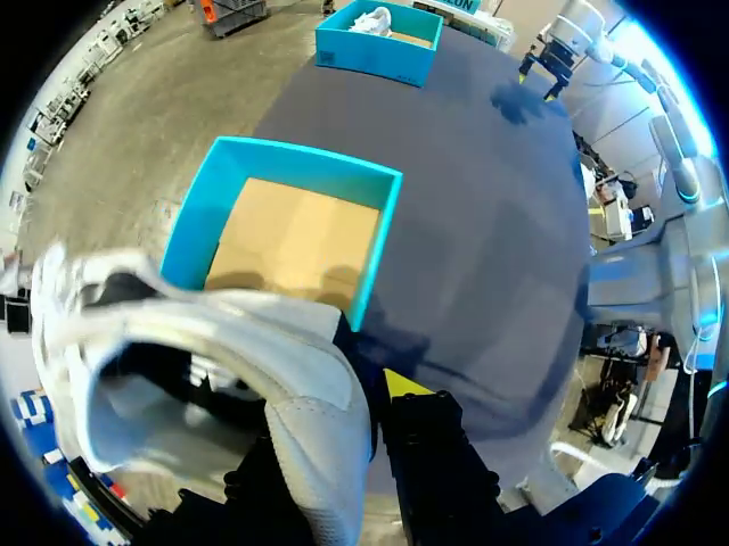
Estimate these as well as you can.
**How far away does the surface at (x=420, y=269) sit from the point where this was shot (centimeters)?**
Approx. 43.4 cm

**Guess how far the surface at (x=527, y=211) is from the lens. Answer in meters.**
Approx. 0.474 m

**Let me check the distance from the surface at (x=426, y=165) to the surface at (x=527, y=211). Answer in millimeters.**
Approx. 281 mm

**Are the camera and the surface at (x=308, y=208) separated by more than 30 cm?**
Yes

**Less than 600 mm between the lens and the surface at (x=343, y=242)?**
Yes

